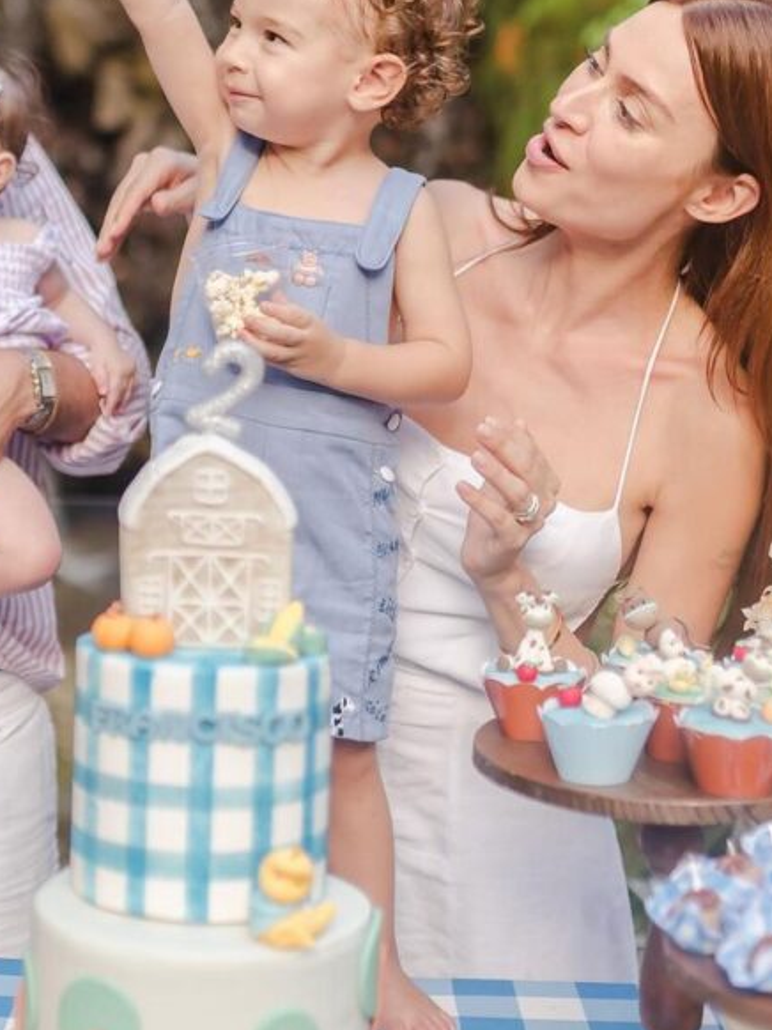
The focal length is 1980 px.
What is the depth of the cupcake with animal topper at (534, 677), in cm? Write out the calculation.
Edges: (557, 608), (502, 733)
Actual size ~ 13.1 cm
Size in the image = sqrt((557 - 502)**2 + (733 - 608)**2) = 137 px
Depth = focal length * actual size / size in the image = 1980 * 13.1 / 137 = 189.3 cm
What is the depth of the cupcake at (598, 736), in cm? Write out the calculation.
Edges: (600, 668), (600, 789)
Actual size ~ 10.9 cm
Size in the image = 789 - 668 = 121 px
Depth = focal length * actual size / size in the image = 1980 * 10.9 / 121 = 178.4 cm
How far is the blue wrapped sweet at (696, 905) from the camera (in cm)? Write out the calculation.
Edges: (708, 856), (685, 951)
Actual size ~ 7.9 cm
Size in the image = sqrt((708 - 685)**2 + (951 - 856)**2) = 98 px
Depth = focal length * actual size / size in the image = 1980 * 7.9 / 98 = 159.6 cm
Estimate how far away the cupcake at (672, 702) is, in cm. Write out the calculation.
Edges: (682, 631), (662, 765)
Actual size ~ 12.8 cm
Size in the image = sqrt((682 - 662)**2 + (765 - 631)**2) = 135 px
Depth = focal length * actual size / size in the image = 1980 * 12.8 / 135 = 187.7 cm
